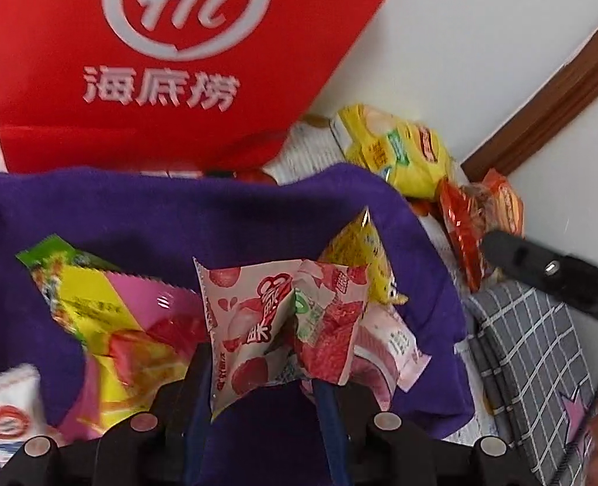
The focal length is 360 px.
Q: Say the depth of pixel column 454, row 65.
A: Somewhere near 39.5 cm.
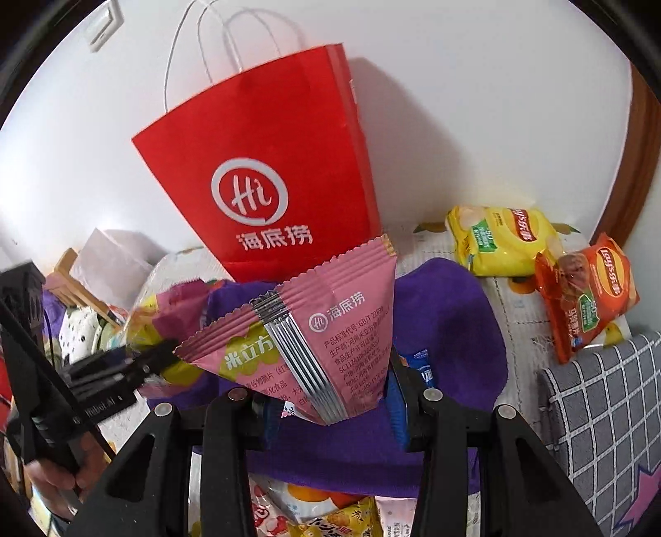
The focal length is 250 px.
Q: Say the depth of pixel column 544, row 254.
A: Somewhere near 23.2 cm.
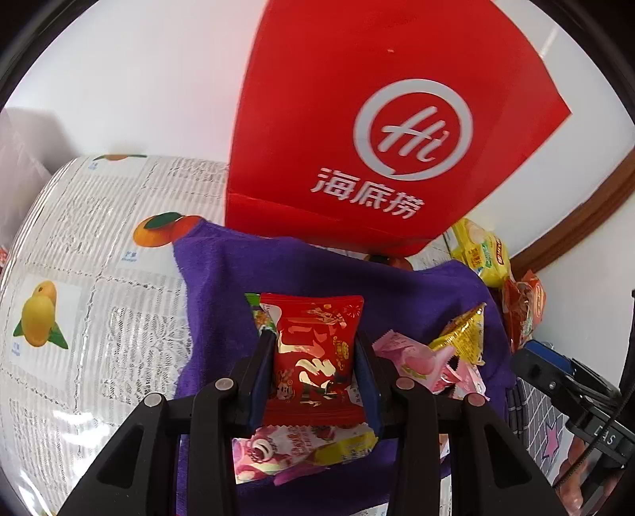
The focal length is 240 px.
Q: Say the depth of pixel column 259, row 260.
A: Somewhere near 18.8 cm.
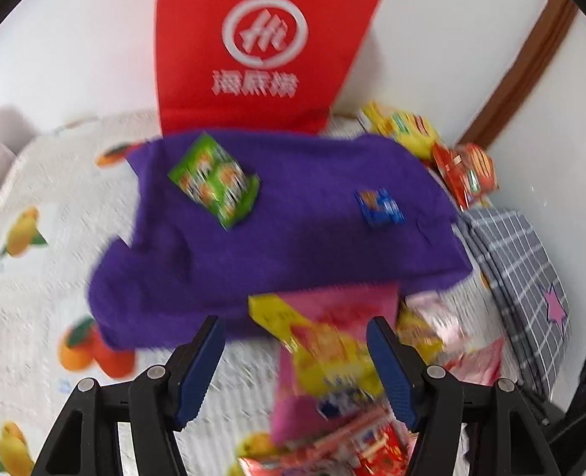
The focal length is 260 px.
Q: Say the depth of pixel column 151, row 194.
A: Somewhere near 20.7 cm.
